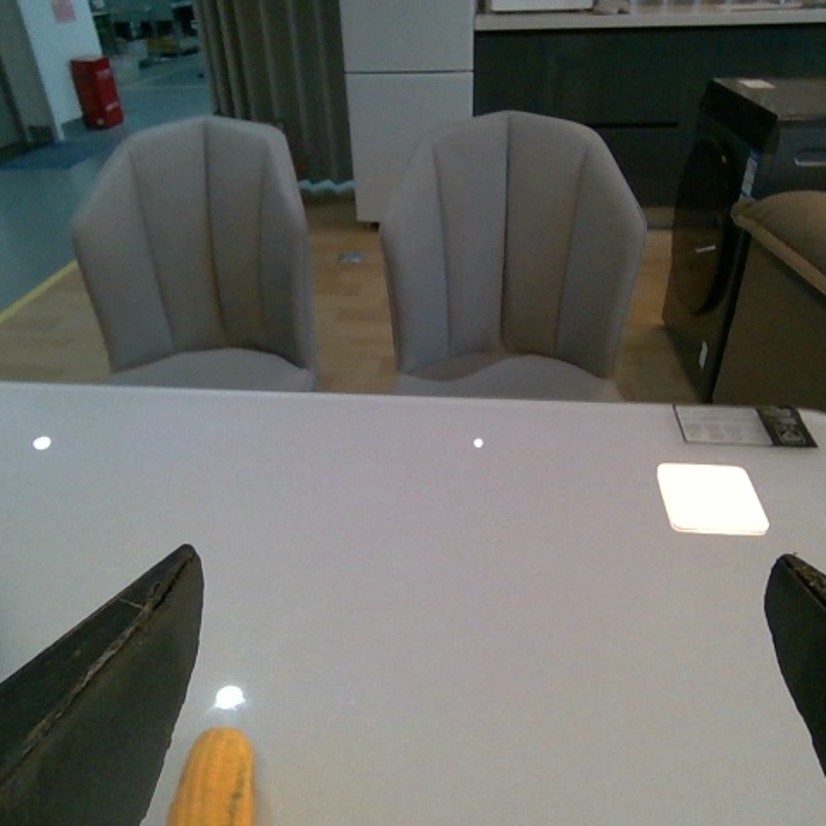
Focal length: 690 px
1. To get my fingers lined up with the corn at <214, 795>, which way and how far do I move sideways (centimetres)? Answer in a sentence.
The side offset from the fingertips to the corn at <214, 795> works out to 12.4 centimetres to the left.
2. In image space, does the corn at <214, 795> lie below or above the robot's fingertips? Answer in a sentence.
In the camera image, the corn at <214, 795> is below the robot's fingertips.
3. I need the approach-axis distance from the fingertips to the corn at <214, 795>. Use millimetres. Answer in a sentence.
For the fingertips to be even with the corn at <214, 795>, the arm must advance 141 millimetres.
